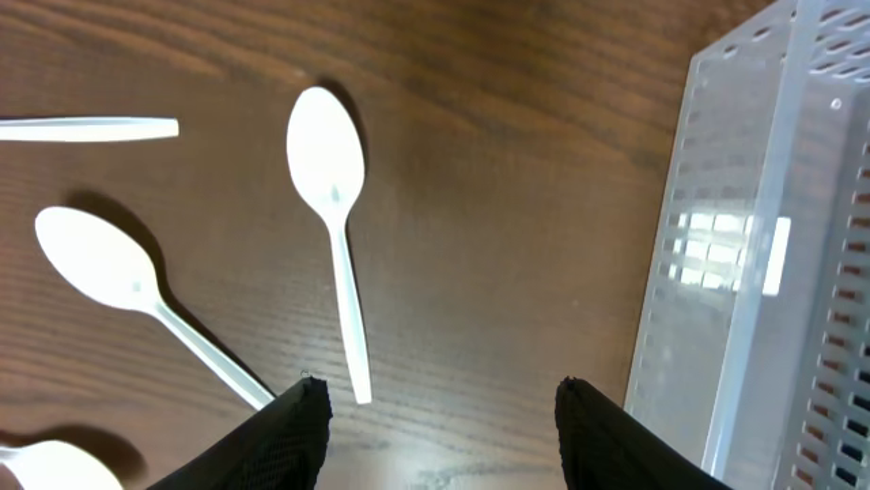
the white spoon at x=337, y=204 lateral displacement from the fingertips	Left 53 mm.
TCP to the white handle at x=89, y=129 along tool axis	154 mm.
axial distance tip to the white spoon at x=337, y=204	147 mm.
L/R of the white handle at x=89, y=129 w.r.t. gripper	Left.
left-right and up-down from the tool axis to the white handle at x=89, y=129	Left 178 mm / up 27 mm.
